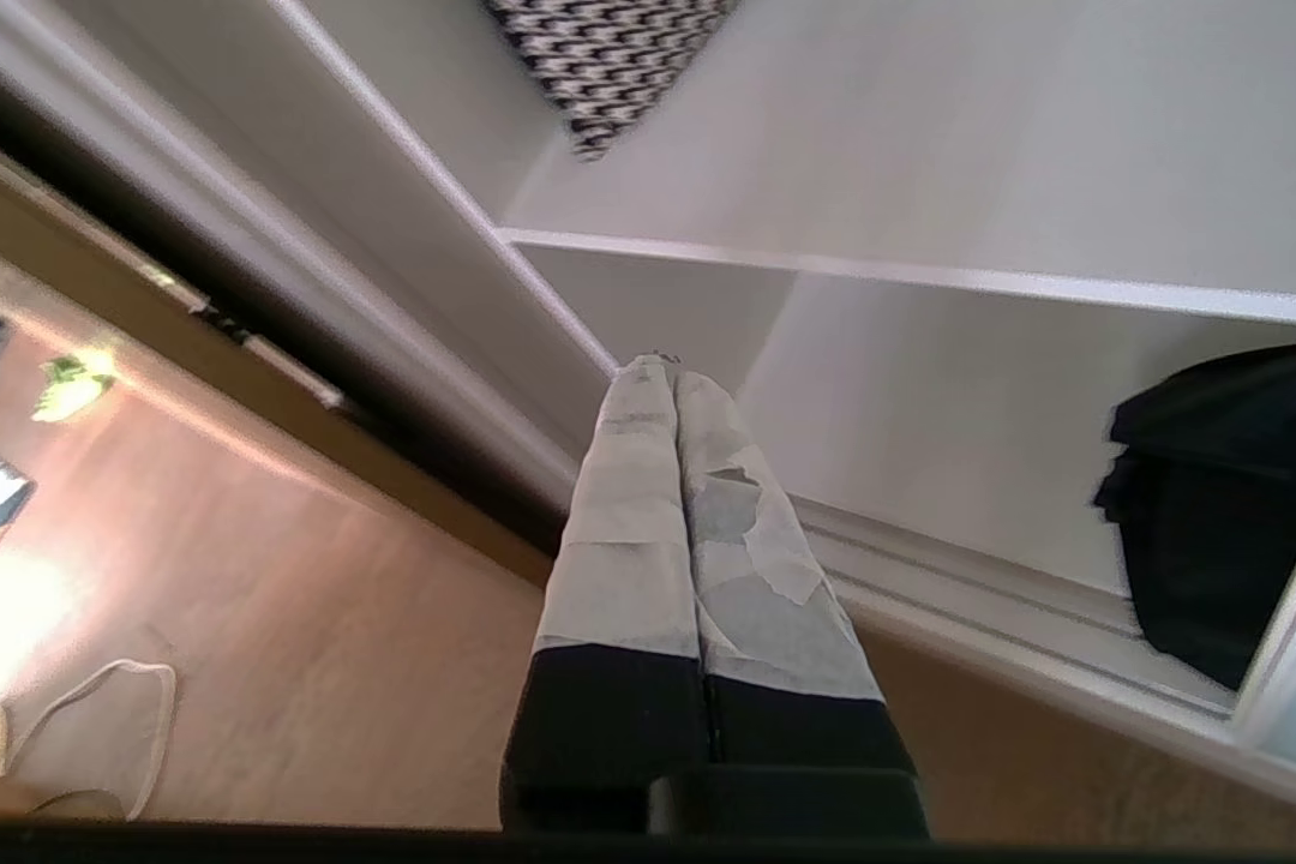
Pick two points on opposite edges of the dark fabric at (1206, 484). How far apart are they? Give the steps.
True span ≈ 25.7 cm
Opposite edges: (1141, 628), (1269, 349)
Span in pixels = sqrt((1269 - 1141)^2 + (628 - 349)^2) = 307 px
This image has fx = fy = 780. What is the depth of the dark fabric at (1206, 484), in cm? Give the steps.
Distance = focal length * true span / span in pixels = 780 * 25.7 / 307 = 65.3 cm
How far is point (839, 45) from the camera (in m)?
0.552
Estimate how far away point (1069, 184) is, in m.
0.409
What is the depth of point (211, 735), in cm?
135.1
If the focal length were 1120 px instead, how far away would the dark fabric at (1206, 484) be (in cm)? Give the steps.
Distance = focal length * true span / span in pixels = 1120 * 25.7 / 307 = 93.8 cm
